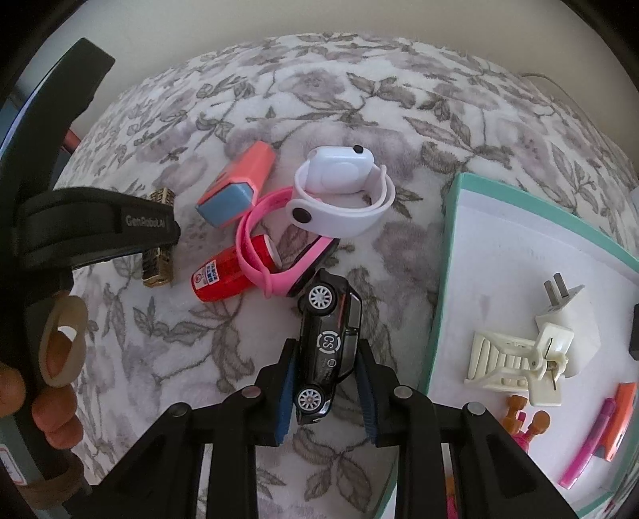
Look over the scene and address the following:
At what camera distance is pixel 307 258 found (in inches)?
4.57

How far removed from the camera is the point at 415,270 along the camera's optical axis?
13.3cm

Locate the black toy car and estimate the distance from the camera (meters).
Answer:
(328,347), 0.102 meters

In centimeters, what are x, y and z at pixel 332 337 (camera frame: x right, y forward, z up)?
(0.4, 10.3, -2.4)

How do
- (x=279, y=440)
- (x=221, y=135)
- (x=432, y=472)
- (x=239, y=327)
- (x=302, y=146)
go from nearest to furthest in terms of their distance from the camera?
1. (x=432, y=472)
2. (x=279, y=440)
3. (x=239, y=327)
4. (x=302, y=146)
5. (x=221, y=135)

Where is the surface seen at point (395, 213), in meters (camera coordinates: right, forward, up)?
(0.044, 0.142, 0.041)

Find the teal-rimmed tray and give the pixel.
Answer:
(451,255)

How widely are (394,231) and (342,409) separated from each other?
106 mm

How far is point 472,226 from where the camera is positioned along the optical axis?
12.9 cm

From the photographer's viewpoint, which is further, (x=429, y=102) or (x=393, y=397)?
(x=429, y=102)

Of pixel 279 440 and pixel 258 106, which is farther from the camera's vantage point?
pixel 258 106

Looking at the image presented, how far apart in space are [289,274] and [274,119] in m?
0.149

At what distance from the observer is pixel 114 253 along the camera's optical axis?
0.092m

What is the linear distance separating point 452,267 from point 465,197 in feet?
0.146

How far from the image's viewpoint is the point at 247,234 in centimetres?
11.6

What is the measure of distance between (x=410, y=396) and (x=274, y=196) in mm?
119

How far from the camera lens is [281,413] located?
0.072 meters

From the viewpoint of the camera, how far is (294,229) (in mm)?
149

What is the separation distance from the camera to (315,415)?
0.321 feet
